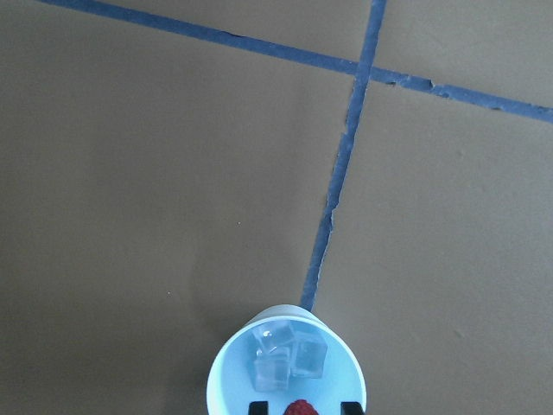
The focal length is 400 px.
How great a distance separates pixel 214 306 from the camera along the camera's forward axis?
0.927 feet

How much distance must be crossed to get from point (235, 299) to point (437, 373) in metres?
0.149

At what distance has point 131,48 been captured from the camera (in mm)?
290

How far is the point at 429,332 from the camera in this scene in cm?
28.0

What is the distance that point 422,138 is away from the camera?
284 millimetres

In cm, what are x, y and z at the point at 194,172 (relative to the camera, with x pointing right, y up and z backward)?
(-5.8, 2.7, -28.6)

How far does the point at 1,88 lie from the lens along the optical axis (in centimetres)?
29.0

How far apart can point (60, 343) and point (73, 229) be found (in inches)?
3.18

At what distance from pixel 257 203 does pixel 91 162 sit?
0.122m

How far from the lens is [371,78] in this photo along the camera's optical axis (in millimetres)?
287

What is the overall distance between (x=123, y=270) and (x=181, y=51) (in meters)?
0.162

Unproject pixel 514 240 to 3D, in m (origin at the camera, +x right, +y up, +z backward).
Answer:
(0.166, -0.022, -0.281)

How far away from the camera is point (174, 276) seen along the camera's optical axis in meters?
0.284

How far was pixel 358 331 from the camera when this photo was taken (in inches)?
11.04

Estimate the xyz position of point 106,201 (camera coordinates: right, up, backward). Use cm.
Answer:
(-12.1, 0.6, -28.7)

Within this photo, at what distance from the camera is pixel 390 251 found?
0.926ft

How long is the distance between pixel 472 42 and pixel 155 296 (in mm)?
288

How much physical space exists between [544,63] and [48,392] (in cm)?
42.2
